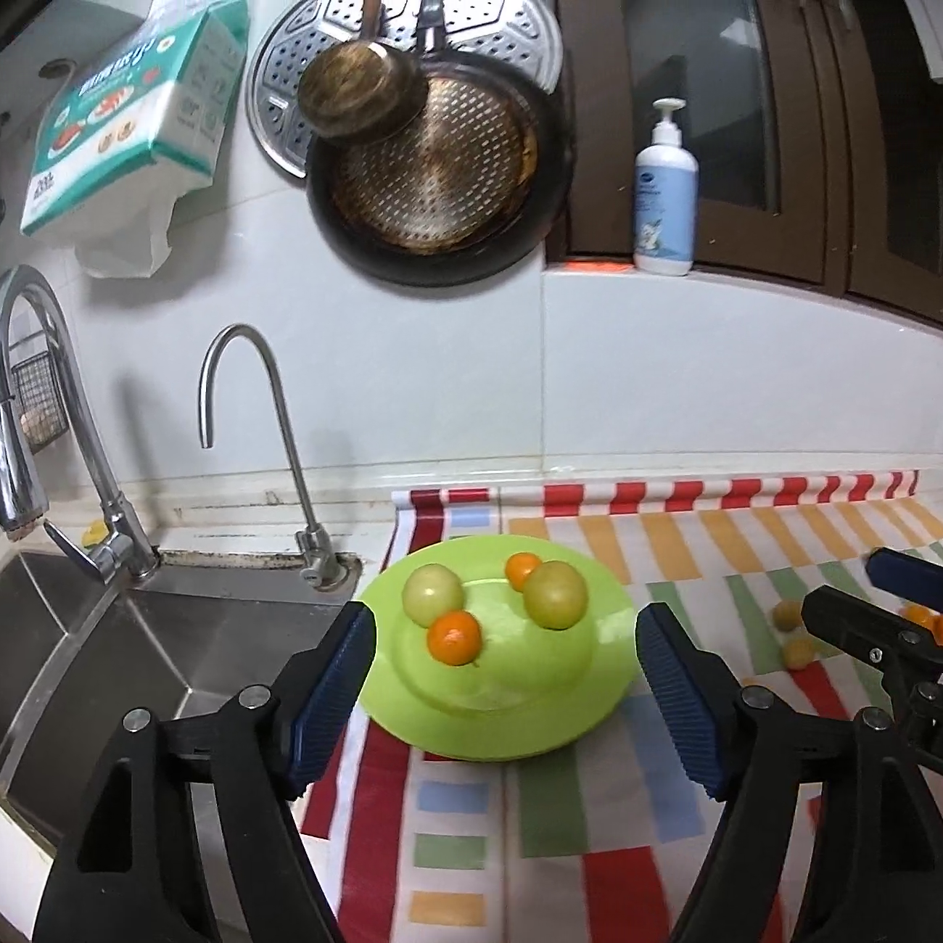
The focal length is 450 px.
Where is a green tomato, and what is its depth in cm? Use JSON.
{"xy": [431, 590], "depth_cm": 32.3}
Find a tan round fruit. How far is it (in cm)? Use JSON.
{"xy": [553, 590], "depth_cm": 31.6}
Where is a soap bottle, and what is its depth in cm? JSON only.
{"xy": [665, 168], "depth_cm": 31.3}
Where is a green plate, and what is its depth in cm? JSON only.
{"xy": [537, 689], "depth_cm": 28.4}
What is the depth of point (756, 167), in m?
0.36
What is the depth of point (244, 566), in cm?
42.9
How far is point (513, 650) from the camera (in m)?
0.32
